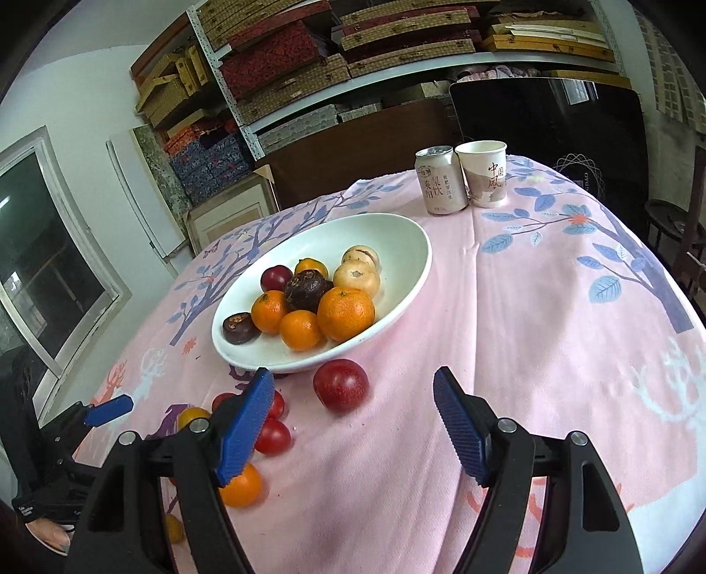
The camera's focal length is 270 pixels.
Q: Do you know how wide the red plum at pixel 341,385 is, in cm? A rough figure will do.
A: 4 cm.
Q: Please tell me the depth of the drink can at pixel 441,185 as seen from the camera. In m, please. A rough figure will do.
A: 0.32 m.
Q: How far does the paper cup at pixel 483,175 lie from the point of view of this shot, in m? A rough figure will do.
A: 0.29 m.
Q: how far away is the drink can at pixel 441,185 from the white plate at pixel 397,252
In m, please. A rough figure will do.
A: 0.12 m.
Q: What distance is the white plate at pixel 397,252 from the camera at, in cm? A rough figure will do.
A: 30 cm.
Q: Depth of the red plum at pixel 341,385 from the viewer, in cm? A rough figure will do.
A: 17 cm.
